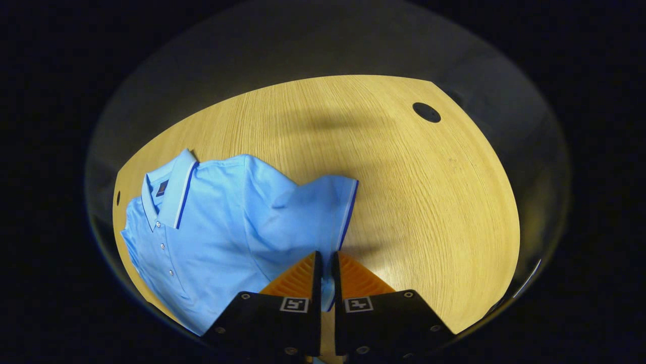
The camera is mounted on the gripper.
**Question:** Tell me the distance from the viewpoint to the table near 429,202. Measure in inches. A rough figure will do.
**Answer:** About 6 inches.

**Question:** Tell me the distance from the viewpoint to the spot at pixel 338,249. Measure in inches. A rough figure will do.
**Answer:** About 5 inches.

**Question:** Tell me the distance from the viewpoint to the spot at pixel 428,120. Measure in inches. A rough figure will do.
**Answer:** About 7 inches.

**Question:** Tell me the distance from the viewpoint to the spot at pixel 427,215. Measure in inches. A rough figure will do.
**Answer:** About 6 inches.

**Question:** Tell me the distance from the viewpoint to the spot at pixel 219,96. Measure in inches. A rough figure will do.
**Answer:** About 8 inches.

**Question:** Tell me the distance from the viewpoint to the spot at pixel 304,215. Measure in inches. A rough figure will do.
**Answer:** About 6 inches.

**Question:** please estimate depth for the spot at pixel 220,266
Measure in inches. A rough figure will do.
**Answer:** About 5 inches.

